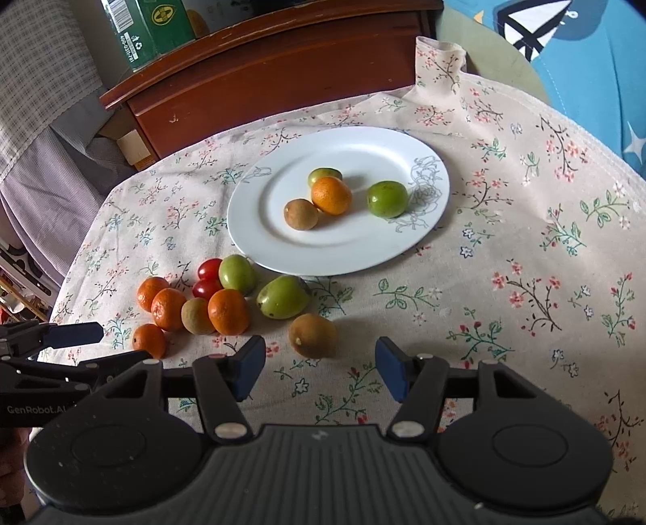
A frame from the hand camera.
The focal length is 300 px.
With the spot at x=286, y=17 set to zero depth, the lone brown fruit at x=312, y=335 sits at -9.2 centimetres.
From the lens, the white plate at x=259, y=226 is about 25.6 centimetres away.
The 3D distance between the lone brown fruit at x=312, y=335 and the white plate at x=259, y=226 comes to 12.6 centimetres.
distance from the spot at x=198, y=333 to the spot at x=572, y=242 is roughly 29.7 centimetres
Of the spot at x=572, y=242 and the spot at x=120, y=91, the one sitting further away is the spot at x=120, y=91.
